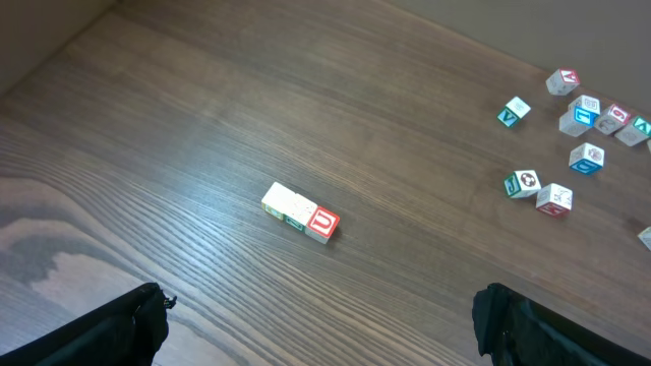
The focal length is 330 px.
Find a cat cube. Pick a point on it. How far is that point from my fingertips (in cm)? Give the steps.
Where the fingertips would meet: at (323, 300), depth ≈ 9.5 cm
Cat cube: at (586, 156), depth ≈ 47.3 cm
Forward = object depth - fingertip depth = 47.3 - 9.5 = 37.8 cm
Right of the fingertips ≈ 37.7 cm
Down from the fingertips ≈ -7.4 cm
Total distance = √(forward² + right² + down²) = √(37.8² + 37.7² + (-7.4)²) = 53.9 cm
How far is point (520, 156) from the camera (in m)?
0.494
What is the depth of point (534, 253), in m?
0.434
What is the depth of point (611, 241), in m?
0.455
